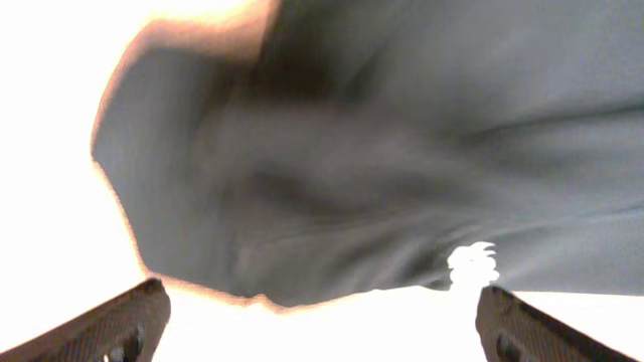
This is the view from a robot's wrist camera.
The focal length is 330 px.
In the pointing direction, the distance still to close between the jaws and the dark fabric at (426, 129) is 9.8 centimeters.
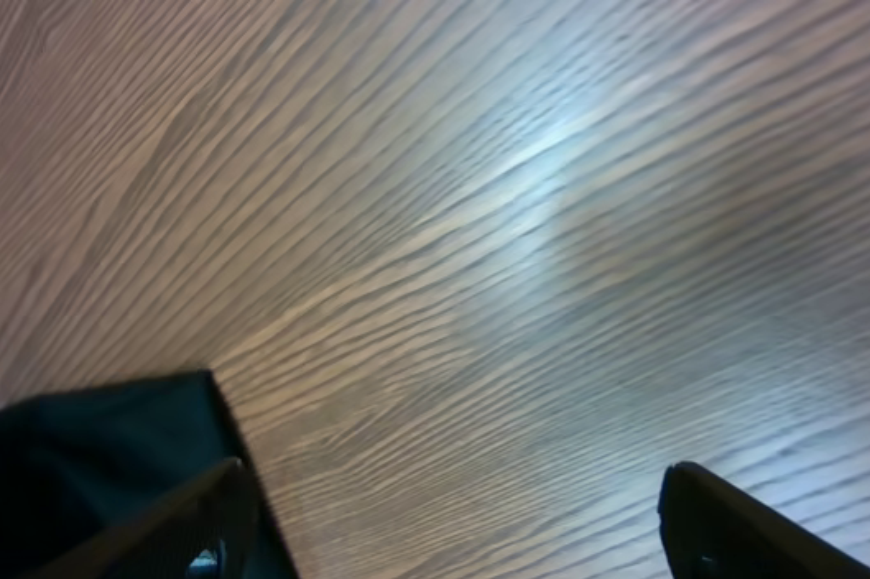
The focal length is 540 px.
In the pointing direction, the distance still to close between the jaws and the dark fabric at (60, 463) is 20.6 centimeters.
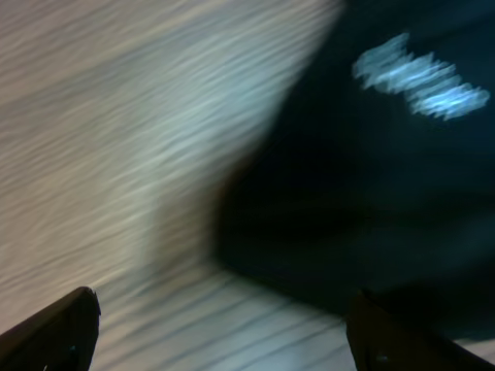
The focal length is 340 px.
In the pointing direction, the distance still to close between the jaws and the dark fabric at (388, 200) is 5.5 centimeters.
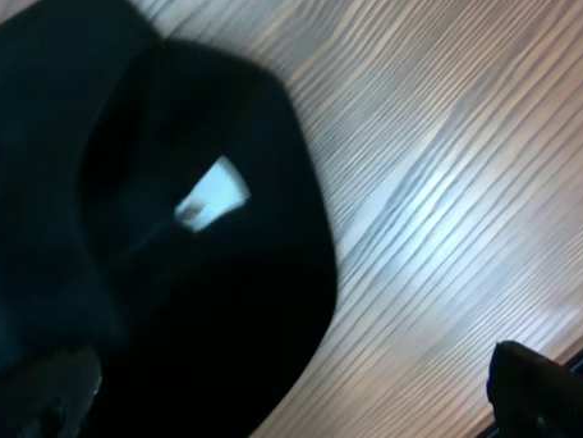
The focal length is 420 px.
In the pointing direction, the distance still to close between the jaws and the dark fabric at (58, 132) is 11.2 centimeters.
